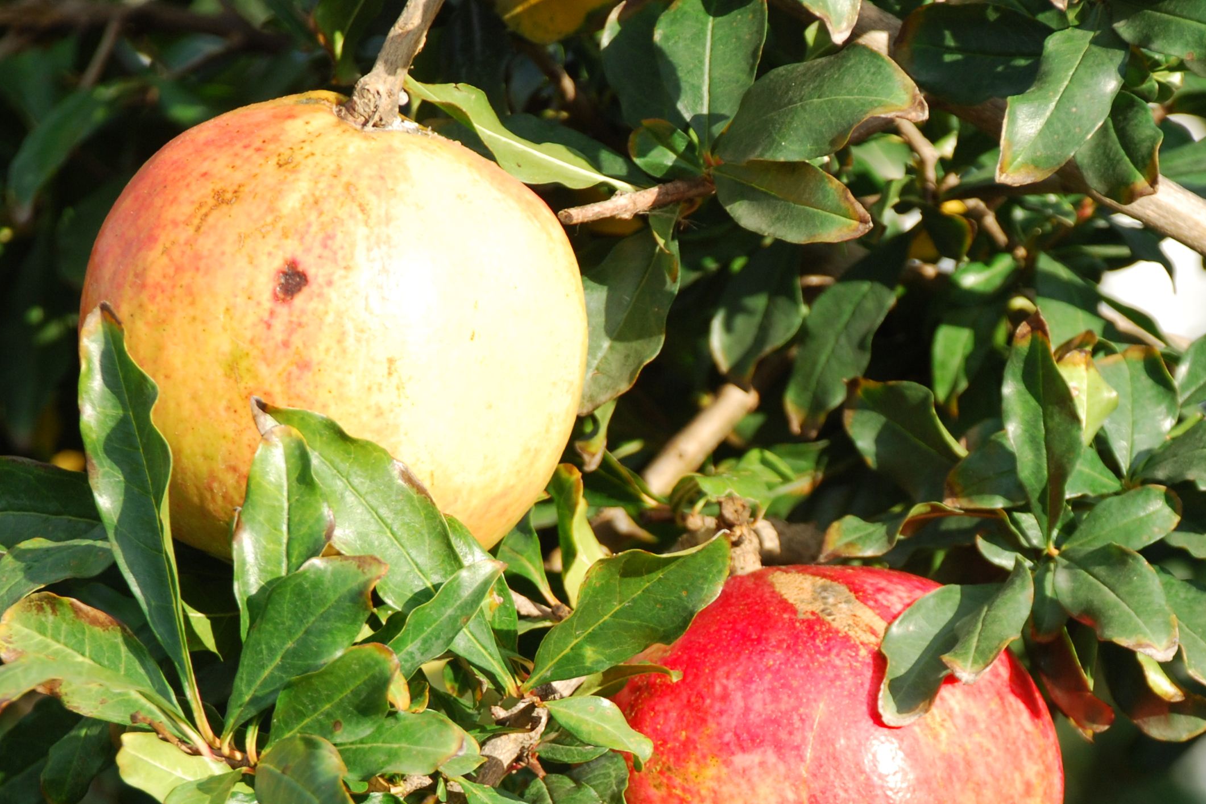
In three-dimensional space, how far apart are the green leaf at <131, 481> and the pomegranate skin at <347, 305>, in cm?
About 4.9 centimetres

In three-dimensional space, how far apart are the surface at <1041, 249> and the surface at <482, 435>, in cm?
About 17.7 centimetres

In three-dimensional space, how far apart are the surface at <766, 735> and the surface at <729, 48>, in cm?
About 14.0 centimetres

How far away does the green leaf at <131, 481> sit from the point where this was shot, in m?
About 0.457 metres

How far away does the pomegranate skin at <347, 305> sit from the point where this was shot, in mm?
About 456 millimetres

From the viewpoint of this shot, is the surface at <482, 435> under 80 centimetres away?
Yes

